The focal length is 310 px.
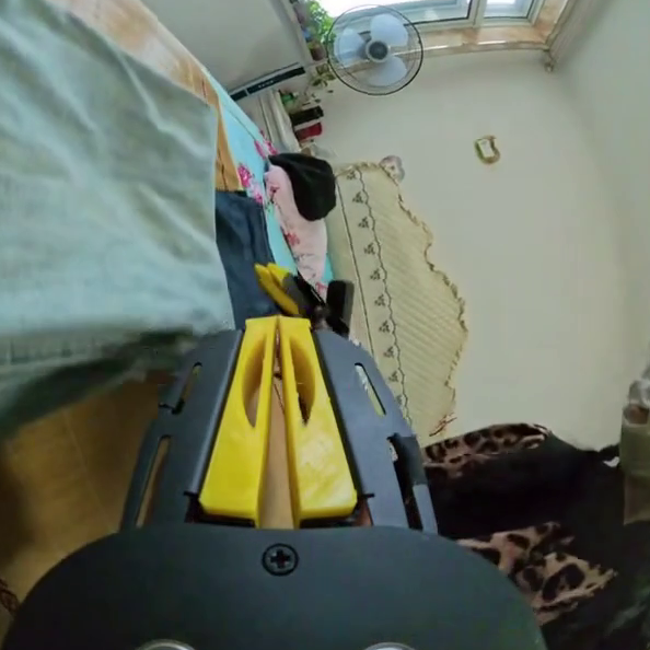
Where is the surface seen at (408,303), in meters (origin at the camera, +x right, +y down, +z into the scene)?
(0.515, -0.127, 1.868)

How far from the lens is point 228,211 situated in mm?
472

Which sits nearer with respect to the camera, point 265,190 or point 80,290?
point 80,290

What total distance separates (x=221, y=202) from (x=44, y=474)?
456mm

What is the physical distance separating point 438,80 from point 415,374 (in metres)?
2.072

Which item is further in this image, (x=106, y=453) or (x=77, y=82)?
(x=106, y=453)

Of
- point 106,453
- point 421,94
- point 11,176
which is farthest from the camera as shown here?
point 421,94

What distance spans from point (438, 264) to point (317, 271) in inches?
42.55

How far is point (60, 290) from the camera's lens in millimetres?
103

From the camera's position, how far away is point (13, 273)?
0.274ft

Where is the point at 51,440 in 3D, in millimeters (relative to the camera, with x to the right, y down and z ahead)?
(-208, 93, 167)

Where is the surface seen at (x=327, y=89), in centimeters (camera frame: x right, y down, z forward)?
(9.3, -164.4, 180.2)

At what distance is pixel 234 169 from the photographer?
65.6 cm

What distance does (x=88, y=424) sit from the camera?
0.205m

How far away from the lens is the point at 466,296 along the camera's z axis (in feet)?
6.196

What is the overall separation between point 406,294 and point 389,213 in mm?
506

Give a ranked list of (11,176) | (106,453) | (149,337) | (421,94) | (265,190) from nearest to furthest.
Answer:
(11,176) < (149,337) < (106,453) < (265,190) < (421,94)

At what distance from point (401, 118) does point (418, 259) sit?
3.272ft

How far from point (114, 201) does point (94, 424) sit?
19.2 cm

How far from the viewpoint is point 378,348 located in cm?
187.2

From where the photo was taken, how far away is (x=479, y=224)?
1.843 m

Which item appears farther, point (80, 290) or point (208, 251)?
point (208, 251)

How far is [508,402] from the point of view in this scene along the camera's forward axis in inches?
75.40
